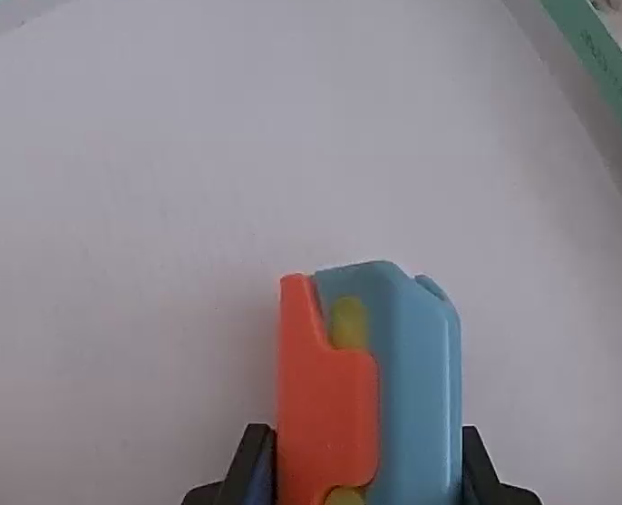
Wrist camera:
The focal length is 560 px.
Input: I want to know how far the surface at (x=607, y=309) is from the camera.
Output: 13 cm
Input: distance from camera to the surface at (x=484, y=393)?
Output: 13 cm
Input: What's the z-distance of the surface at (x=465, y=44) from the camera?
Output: 16 cm
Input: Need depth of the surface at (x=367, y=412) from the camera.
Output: 10 cm
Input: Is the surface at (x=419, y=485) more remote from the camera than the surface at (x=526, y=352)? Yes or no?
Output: no
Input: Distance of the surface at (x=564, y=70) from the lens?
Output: 15 cm
